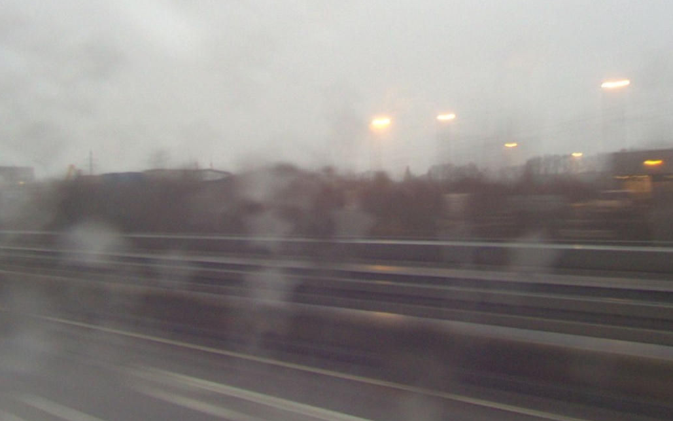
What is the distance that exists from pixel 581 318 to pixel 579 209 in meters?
15.4

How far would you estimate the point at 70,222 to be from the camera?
3874 centimetres

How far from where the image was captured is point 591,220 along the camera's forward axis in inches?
841

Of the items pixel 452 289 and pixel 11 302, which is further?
pixel 11 302

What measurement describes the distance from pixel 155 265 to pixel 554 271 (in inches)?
260

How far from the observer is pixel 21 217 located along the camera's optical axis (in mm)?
43291

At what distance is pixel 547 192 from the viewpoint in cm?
2052

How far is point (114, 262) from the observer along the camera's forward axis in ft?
37.6

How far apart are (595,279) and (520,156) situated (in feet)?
60.7

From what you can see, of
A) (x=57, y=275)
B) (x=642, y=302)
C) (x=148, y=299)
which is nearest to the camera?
(x=642, y=302)

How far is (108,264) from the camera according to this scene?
10.2 metres

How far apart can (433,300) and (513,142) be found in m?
18.6

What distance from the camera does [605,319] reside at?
18.1 feet

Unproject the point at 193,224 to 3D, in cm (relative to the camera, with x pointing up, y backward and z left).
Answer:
(-72, -3376, 749)

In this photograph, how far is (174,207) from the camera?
3836 cm

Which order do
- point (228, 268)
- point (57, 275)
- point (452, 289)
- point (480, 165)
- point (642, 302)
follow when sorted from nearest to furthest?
point (642, 302) → point (452, 289) → point (228, 268) → point (57, 275) → point (480, 165)

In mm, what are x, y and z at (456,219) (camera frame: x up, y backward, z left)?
(-293, -24255, -4398)

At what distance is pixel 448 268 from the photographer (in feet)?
22.0

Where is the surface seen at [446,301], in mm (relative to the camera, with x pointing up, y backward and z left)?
(-863, -6459, -1072)

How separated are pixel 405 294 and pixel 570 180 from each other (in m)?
16.0

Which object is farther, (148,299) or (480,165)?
(480,165)

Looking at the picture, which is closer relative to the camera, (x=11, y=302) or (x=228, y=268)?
(x=228, y=268)

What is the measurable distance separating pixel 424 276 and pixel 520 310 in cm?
156
